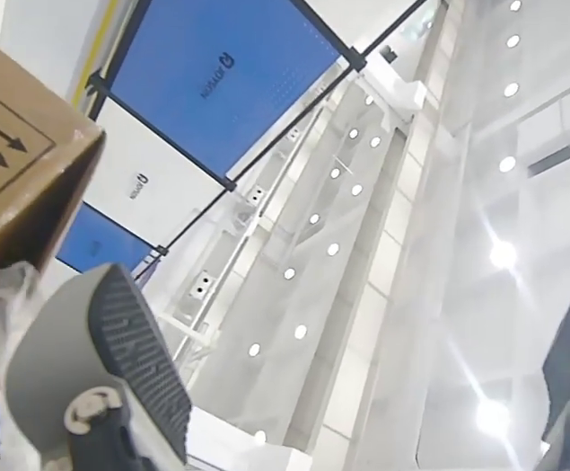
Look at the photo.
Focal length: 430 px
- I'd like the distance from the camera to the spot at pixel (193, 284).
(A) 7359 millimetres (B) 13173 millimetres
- A
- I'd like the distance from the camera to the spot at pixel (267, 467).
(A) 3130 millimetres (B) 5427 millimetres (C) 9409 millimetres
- B
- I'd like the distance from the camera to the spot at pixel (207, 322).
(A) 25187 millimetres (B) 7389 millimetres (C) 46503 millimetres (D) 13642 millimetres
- B
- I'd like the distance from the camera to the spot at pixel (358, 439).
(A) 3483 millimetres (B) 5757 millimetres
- B
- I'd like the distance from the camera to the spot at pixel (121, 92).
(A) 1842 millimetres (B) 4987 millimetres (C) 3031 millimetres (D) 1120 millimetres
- C
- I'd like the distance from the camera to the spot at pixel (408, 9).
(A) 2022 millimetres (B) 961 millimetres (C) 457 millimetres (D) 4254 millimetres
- A
